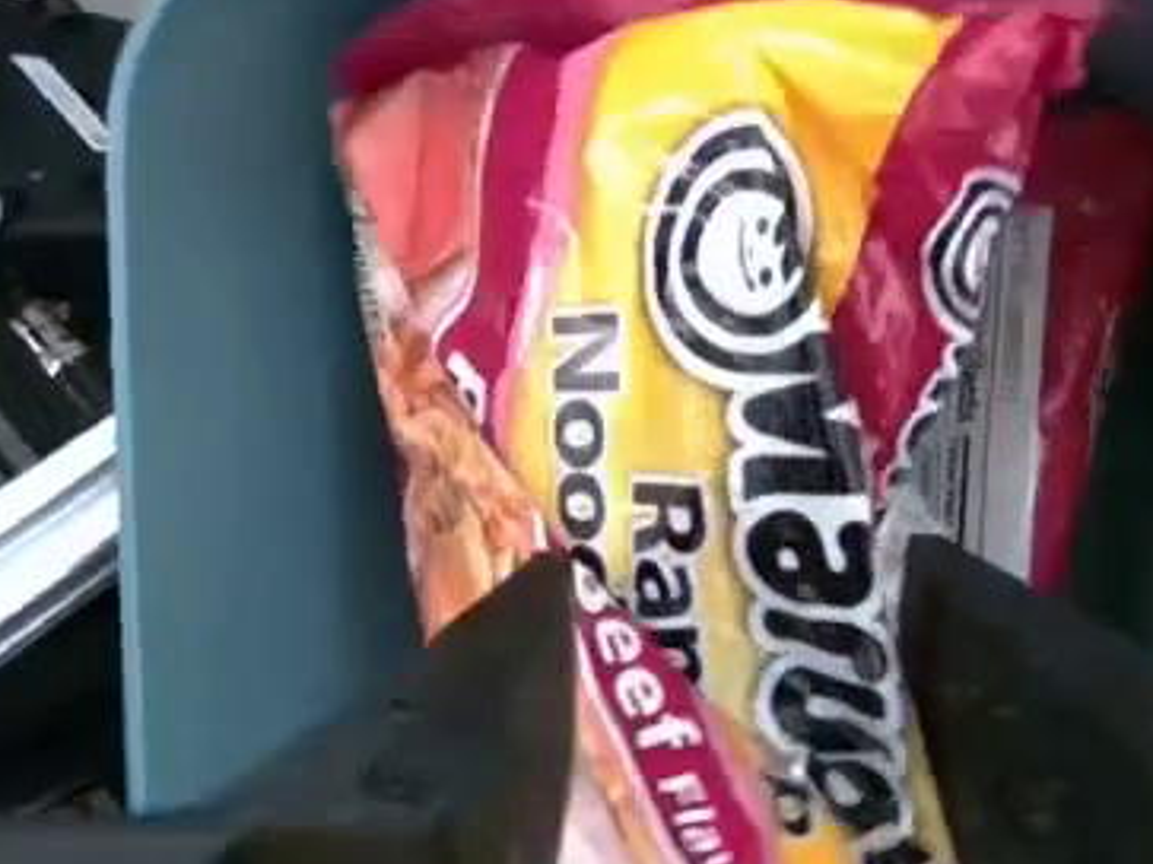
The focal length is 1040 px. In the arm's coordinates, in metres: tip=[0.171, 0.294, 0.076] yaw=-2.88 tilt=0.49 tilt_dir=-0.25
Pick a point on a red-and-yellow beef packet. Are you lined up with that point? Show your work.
Red-and-yellow beef packet: at (697, 338)
Going straight down, the gripper lands at: (742, 600)
Gap right in the picture ≈ -0.005 m
Gap up in the picture ≈ 0.028 m
Picture right, in the arm's axes = (cos(yaw), sin(yaw)) = (cos(-2.88), sin(-2.88)) = (-0.966, -0.259)
Picture up, in the arm's axes = (-sin(yaw), cos(yaw)) = (0.259, -0.966)
Move = gap right × picture right + gap up × picture up = -0.005 × (-0.966, -0.259) + 0.028 × (0.259, -0.966) = (0.012, -0.026) m
New position = tip + move = (0.171, 0.294) + (0.012, -0.026) = (0.183, 0.268) m
Length of the move = √(0.012² + (-0.026)²) = 0.029 m
Lined up (within 0.02 m)? 0.029 ≥ 0.02, so no
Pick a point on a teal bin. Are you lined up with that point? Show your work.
Teal bin: at (255, 338)
Going straight down, the gripper lands at: (742, 600)
Gap right in the picture ≈ -0.078 m
Gap up in the picture ≈ 0.027 m
Picture right, in the arm's axes = (cos(yaw), sin(yaw)) = (cos(-2.88), sin(-2.88)) = (-0.966, -0.259)
Picture up, in the arm's axes = (-sin(yaw), cos(yaw)) = (0.259, -0.966)
Move = gap right × picture right + gap up × picture up = -0.078 × (-0.966, -0.259) + 0.027 × (0.259, -0.966) = (0.082, -0.006) m
New position = tip + move = (0.171, 0.294) + (0.082, -0.006) = (0.253, 0.288) m
Length of the move = √(0.082² + (-0.006)²) = 0.082 m
Lined up (within 0.02 m)? 0.082 ≥ 0.02, so no
